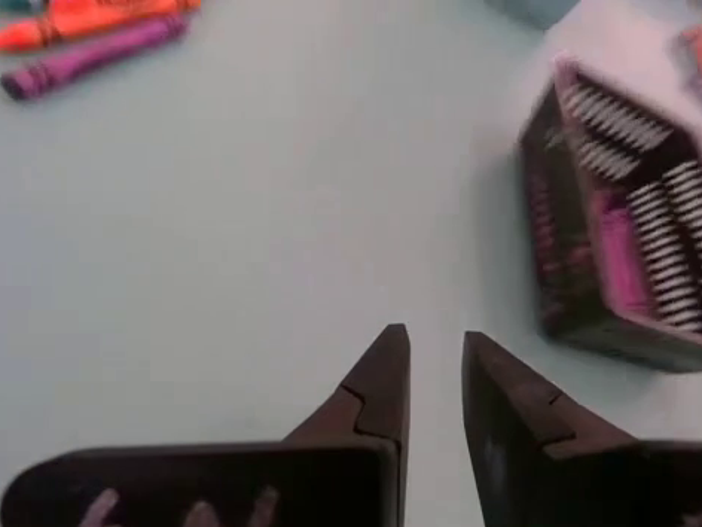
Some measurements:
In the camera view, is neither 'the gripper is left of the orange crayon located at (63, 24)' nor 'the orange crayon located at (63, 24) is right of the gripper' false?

No.

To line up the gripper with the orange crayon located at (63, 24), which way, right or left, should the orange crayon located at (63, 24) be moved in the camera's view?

Right.

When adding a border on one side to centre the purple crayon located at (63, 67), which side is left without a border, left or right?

Right.

